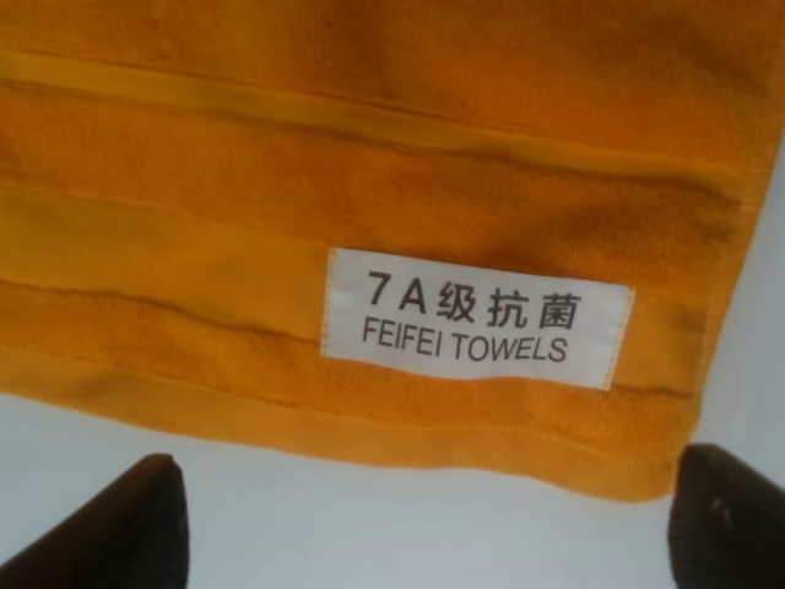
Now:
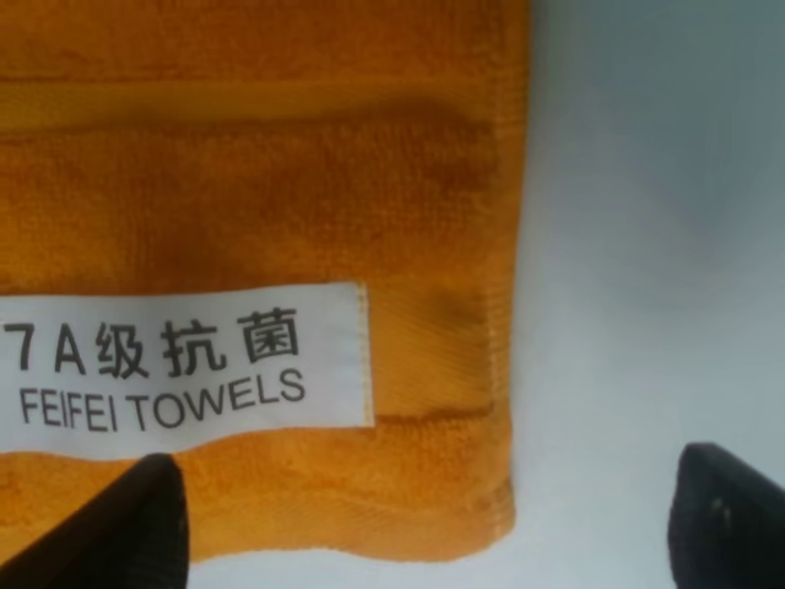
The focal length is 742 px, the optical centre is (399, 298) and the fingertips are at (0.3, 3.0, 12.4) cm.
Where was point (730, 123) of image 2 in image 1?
out of view
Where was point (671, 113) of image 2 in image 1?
out of view
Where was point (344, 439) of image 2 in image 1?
[583, 396]
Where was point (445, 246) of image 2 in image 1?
[696, 274]
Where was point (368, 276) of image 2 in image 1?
[639, 285]
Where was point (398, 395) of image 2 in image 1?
[632, 371]
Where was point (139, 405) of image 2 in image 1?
[460, 340]
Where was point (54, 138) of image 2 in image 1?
[438, 156]
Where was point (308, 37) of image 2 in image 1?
[633, 124]
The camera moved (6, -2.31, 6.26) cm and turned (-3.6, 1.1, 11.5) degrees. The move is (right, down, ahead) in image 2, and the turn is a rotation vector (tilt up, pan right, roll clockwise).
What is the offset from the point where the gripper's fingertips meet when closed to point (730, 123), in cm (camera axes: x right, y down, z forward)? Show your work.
Same point in image 1: out of view, so can't triangulate
Estimated depth ≈ 13.4 cm
Right of the camera = (x - centre x) * depth / focal length = (730 - 399) * 13.4 / 742 = 6.0 cm
Down from the camera = (y - centre y) * depth / focal length = (123 - 298) * 13.4 / 742 = -3.2 cm
From the fingertips = (right, down, depth) - fingertips = (6.0, -3.2, 13.4) - (0.3, 3.0, 12.4) = (5.7, -6.2, 1.0) cm
Between the fingers? no
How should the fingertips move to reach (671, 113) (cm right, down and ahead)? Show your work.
Same point in image 1: out of view, so can't triangulate
Estimated depth ≈ 13.5 cm
Right of the camera = (x - centre x) * depth / focal length = (671 - 399) * 13.5 / 742 = 4.9 cm
Down from the camera = (y - centre y) * depth / focal length = (113 - 298) * 13.5 / 742 = -3.4 cm
From the fingertips = (right, down, depth) - fingertips = (4.9, -3.4, 13.5) - (0.3, 3.0, 12.4) = (4.6, -6.4, 1.1) cm
Between the fingers? no
